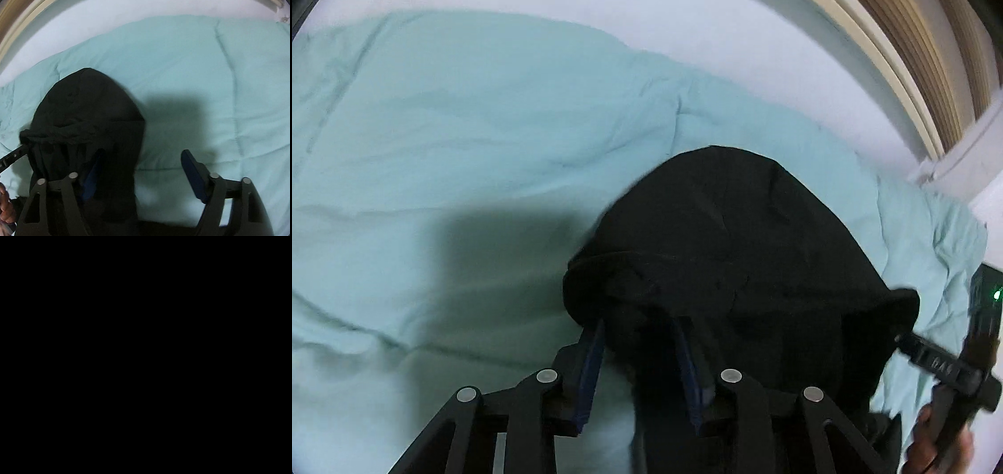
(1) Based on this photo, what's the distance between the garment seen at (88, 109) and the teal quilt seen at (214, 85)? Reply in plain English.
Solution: Somewhere around 21.9 centimeters.
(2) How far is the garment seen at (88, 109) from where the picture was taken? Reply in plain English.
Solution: The garment seen at (88, 109) sits about 18.4 centimeters away.
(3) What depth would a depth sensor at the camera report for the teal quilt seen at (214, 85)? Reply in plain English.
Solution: I'd estimate 18.9 centimeters.
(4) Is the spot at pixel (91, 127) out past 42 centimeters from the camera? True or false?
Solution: False.
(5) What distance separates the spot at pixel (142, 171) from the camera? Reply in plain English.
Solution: Approximately 18.1 centimeters.
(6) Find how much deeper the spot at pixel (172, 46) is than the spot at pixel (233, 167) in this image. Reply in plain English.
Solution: Depth difference is 7.2 centimeters.
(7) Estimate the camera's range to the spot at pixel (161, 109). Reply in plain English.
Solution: The camera is 20.3 centimeters from the spot at pixel (161, 109).
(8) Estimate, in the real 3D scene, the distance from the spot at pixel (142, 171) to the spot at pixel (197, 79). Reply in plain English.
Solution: Close to 18.2 centimeters.
